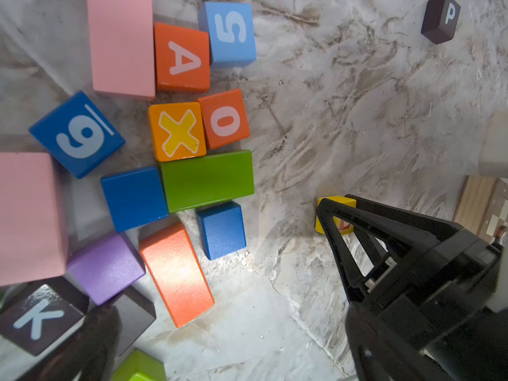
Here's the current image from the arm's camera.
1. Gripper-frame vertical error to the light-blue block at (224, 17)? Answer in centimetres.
up: 11
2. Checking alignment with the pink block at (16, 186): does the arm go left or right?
left
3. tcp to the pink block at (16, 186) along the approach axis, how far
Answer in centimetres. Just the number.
3
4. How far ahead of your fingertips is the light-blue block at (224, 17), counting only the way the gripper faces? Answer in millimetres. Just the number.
95
